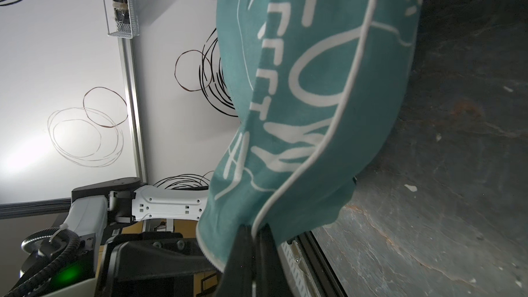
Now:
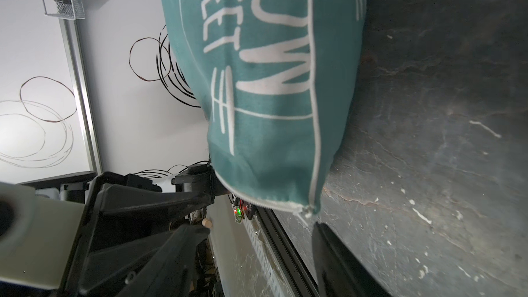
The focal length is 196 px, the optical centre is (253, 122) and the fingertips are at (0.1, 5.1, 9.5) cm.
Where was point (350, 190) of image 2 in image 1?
[430, 256]
